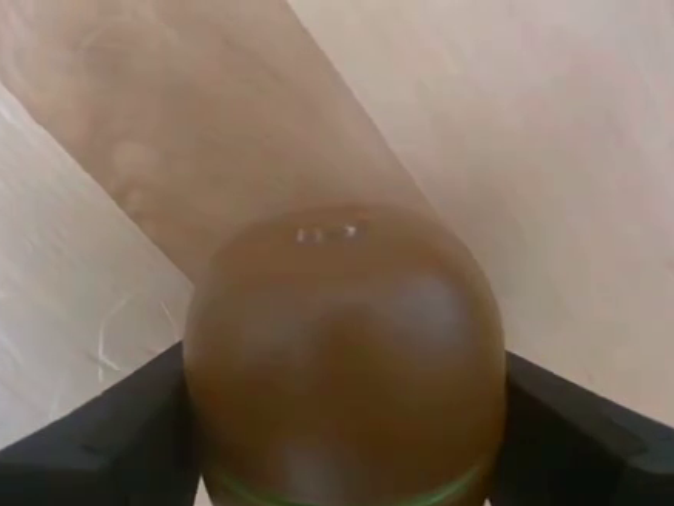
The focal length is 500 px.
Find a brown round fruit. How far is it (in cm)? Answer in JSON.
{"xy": [344, 337], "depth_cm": 6.9}
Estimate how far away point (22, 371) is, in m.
0.10
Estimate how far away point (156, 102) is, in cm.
8.4
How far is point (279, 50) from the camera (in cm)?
8.3
